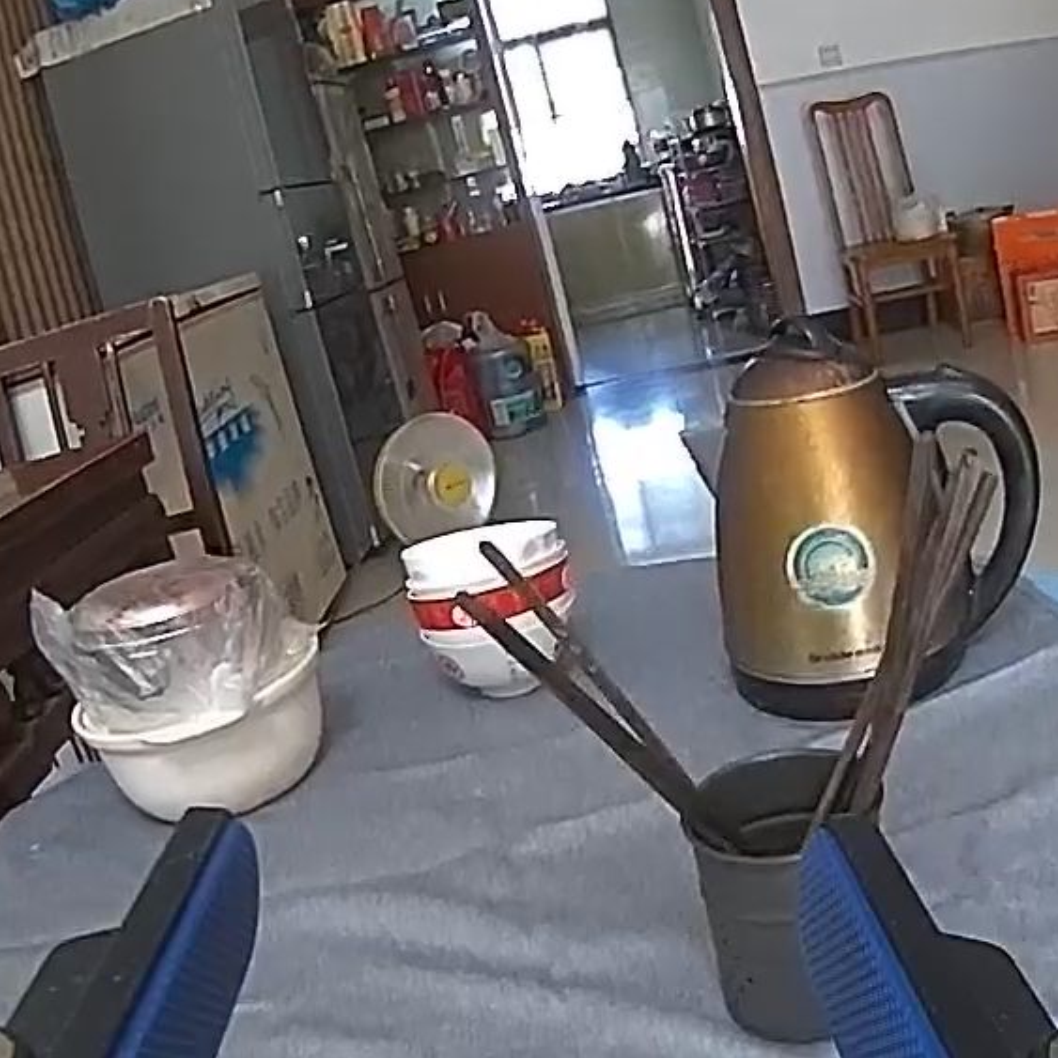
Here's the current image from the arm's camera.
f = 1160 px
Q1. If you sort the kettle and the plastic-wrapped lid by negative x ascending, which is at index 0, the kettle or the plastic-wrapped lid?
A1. the kettle

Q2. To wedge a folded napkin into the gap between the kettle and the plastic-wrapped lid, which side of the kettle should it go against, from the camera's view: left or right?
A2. left

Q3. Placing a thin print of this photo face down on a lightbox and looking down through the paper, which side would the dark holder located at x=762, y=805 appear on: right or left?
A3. left

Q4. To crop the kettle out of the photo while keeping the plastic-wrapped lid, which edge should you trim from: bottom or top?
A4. top

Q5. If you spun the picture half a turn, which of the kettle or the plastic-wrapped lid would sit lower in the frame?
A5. the kettle

